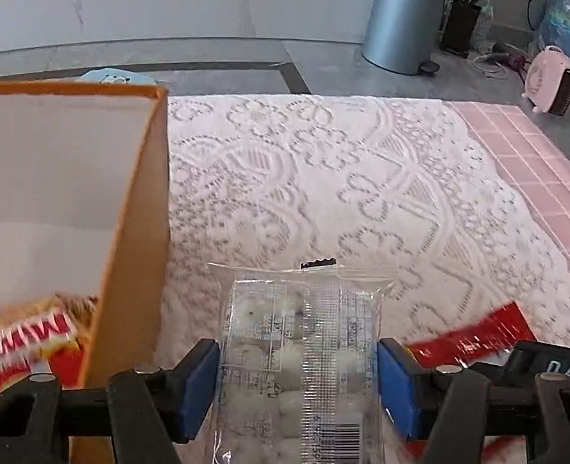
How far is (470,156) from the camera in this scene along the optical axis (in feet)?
1.519

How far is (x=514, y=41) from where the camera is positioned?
208.7cm

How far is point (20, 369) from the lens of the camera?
17.5 centimetres

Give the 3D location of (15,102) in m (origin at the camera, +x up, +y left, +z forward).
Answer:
(0.076, 0.158, 0.242)

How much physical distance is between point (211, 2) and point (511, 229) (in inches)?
54.14

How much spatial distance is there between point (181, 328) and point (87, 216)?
4.08 inches

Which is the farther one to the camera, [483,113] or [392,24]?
[392,24]

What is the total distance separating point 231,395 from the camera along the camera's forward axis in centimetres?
14.1

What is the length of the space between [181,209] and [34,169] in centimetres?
11.4

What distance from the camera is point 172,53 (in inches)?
56.60

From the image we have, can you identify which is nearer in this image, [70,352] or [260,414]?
[260,414]

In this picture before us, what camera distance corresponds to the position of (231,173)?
0.387 m

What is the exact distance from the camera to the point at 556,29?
6.189 feet

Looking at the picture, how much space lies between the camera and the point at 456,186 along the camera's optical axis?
420 mm

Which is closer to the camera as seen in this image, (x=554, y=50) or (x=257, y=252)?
(x=257, y=252)

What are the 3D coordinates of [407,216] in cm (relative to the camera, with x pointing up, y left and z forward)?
(1.3, -9.9, 38.0)

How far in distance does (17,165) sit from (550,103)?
1719mm
